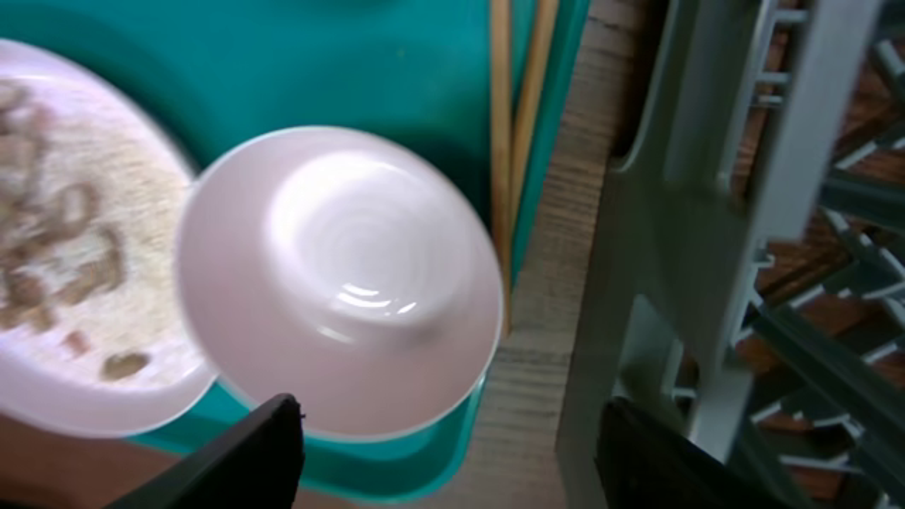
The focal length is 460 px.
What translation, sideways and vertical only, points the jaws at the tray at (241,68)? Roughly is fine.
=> left by 85 mm, then up by 62 mm
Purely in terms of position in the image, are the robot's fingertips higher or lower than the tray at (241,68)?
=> lower
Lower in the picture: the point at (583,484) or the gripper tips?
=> the point at (583,484)
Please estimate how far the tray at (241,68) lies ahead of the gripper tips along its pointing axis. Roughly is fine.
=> 127 mm
